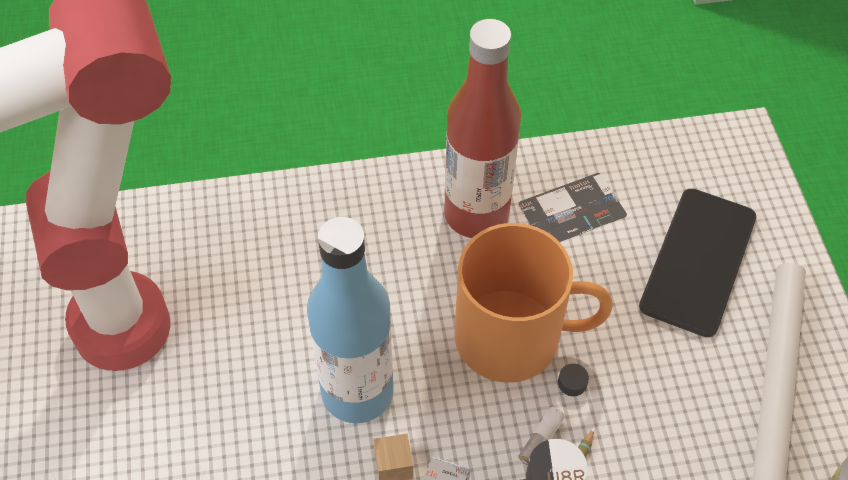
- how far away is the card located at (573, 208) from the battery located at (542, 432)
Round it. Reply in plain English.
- A straight line from the battery located at (542, 432) to the card located at (573, 208) would be 0.23 m long.
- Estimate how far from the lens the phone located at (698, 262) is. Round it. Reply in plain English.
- In this image, the depth of the phone located at (698, 262) is roughly 0.98 m.
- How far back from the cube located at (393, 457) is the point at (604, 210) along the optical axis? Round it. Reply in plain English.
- Along the depth axis, the point at (604, 210) lies beyond the cube located at (393, 457) by 0.16 m.
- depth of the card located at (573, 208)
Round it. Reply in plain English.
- Along the camera's viewing axis, the card located at (573, 208) is 1.02 m out.
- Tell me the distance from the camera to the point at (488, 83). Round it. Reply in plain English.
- From the viewpoint of this photo, the point at (488, 83) is 0.85 m away.
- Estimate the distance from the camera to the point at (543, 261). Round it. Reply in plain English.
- From the viewpoint of this photo, the point at (543, 261) is 0.91 m away.
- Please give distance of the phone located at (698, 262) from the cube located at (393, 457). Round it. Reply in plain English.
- From the phone located at (698, 262) to the cube located at (393, 457) it is 0.33 m.
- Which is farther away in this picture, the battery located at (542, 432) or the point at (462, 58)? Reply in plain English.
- Of the pair the battery located at (542, 432) and the point at (462, 58), the one farther out is the point at (462, 58).
